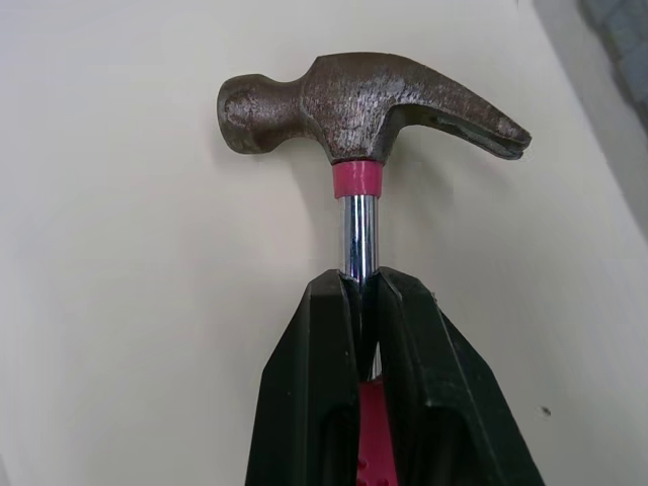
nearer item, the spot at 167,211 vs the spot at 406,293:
spot at 406,293
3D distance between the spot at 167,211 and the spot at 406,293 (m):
0.075
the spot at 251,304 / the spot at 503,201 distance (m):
0.076
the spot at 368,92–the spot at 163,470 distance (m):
0.113
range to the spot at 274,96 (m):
0.099
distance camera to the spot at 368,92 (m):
0.092
